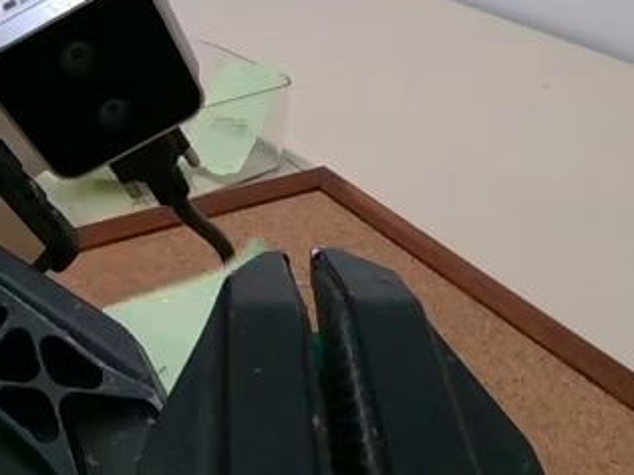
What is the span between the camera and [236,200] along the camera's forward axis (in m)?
0.425

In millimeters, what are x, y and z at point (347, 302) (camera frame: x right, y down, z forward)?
(3, 7, 82)

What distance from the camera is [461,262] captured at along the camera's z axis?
1.310 feet

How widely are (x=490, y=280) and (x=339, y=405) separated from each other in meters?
0.321

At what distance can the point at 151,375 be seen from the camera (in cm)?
12.0

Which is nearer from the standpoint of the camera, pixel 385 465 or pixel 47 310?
pixel 385 465

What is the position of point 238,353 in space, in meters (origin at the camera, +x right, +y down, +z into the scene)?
(-0.007, 0.010, 0.071)

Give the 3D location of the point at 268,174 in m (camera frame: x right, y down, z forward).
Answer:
(-0.030, -0.038, 0.476)

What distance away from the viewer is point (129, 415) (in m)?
0.115

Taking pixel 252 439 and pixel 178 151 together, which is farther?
pixel 178 151

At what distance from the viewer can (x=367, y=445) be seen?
0.066 m

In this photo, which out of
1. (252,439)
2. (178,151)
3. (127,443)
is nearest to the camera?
(252,439)

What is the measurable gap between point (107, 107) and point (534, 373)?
0.716ft

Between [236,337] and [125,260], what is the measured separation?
30.0cm

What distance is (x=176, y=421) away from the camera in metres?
0.067

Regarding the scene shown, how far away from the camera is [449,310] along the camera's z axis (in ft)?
1.179

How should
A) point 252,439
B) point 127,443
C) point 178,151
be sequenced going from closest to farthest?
point 252,439
point 127,443
point 178,151

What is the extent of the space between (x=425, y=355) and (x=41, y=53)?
4.55 inches

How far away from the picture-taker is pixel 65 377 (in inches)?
4.63

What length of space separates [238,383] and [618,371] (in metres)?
0.292

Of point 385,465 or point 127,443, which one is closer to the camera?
point 385,465

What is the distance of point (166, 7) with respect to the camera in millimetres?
163

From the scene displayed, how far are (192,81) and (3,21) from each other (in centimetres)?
4.3
